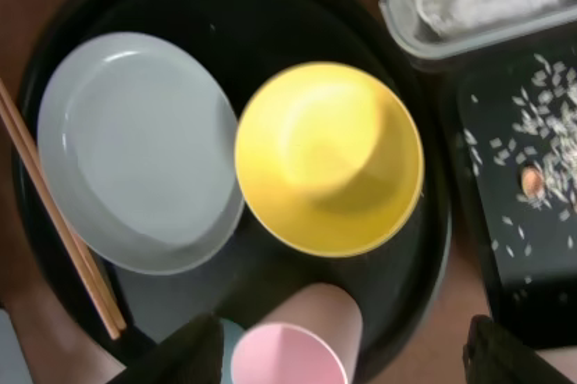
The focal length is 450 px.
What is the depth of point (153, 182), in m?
0.371
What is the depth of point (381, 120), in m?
0.305
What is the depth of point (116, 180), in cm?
38.0
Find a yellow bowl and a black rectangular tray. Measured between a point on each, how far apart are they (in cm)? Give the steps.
Yellow bowl: pixel (331, 163), depth: about 32.3 cm
Black rectangular tray: pixel (572, 295), depth: about 30.4 cm
Gap across the image: about 18.6 cm
Depth gap = 32.3 - 30.4 = 1.9 cm
Straight-line distance = sqrt(gap across the image^2 + depth gap^2) = sqrt(18.6^2 + 1.9^2) = 18.7 cm
